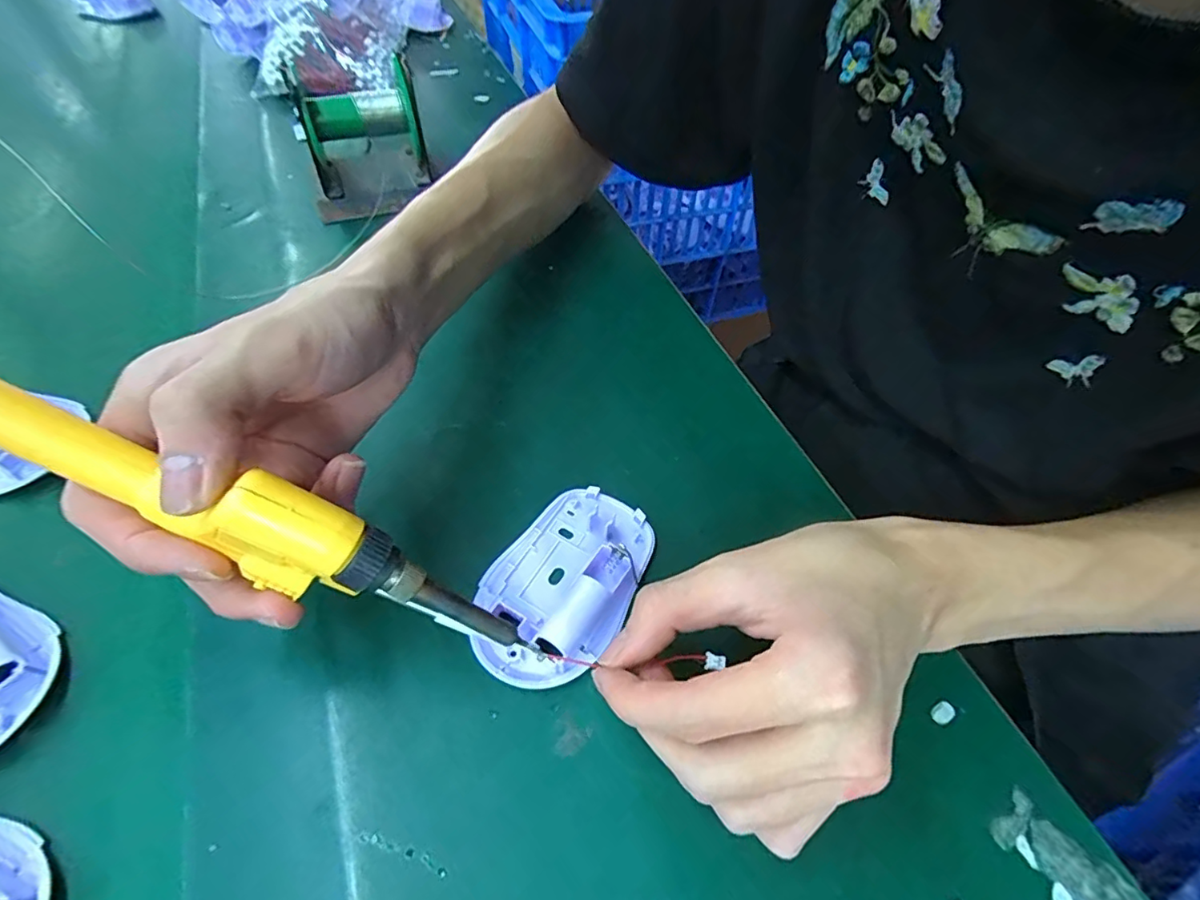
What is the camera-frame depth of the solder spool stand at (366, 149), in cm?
39.4
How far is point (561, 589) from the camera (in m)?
0.232
